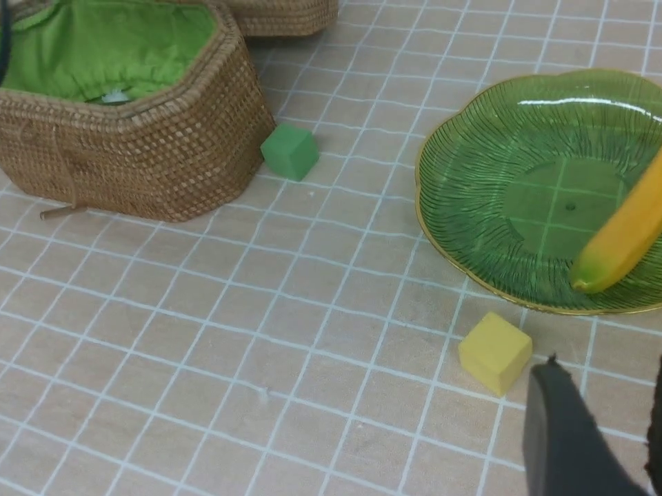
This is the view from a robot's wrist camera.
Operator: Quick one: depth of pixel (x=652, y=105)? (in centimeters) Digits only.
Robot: 50.5
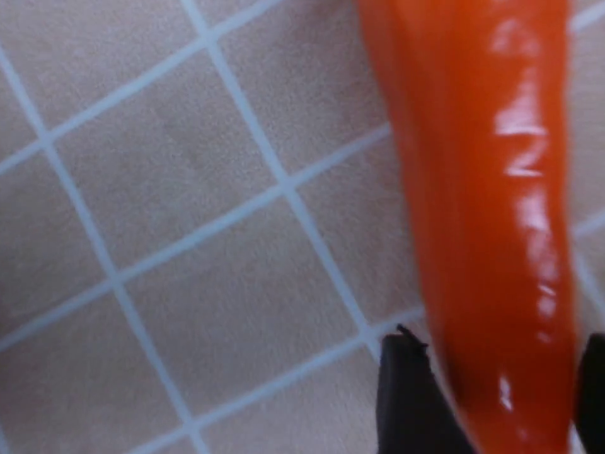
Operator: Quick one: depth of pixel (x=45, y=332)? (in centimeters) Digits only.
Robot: 13.7
